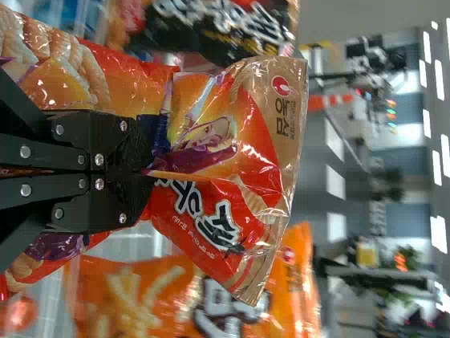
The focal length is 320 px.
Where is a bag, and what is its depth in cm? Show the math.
Location: (152, 311)
Edge pixels: (72, 310), (316, 293)
Size in pixels = sqrt((316 - 72)^2 + (310 - 293)^2) = 245 px
Physical size: about 22.5 cm
Distance from the camera = focal length * physical size / size in pixels = 320 * 22.5 / 245 = 29.4 cm
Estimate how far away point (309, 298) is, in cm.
29.9
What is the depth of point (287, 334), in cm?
28.1
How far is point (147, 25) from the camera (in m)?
0.328
